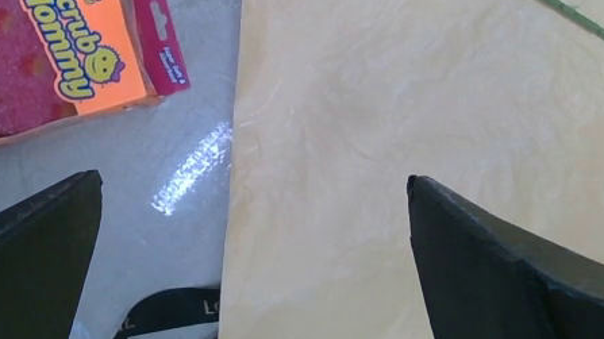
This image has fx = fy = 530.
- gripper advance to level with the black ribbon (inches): 1.9
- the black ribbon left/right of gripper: left
